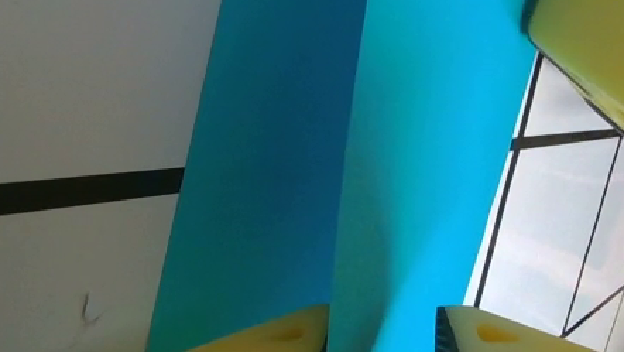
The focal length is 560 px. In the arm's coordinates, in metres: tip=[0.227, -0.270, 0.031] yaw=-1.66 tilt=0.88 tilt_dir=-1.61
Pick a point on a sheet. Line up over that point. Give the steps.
Sheet: pixel (401, 65)
Spot straight below the gripper: (302, 274)
Offset right in the picture ≈ 0.018 m
Offset up in the picture ≈ 0.040 m
Picture right, in the arm's axes = (cos(yaw), sin(yaw)) = (cos(-1.66), sin(-1.66)) = (-0.089, -0.996)
Picture up, in the arm's axes = (-sin(yaw), cos(yaw)) = (0.996, -0.089)
Move = offset right × picture right + offset up × picture up = 0.018 × (-0.089, -0.996) + 0.040 × (0.996, -0.089) = (0.038, -0.021) m
Target = tip + move = (0.227, -0.270) + (0.038, -0.021) = (0.265, -0.291) m
Length of the move = √(0.038² + (-0.021)²) = 0.043 m
Lined up before the move (within 0.02 m)? 0.043 ≥ 0.02, so no
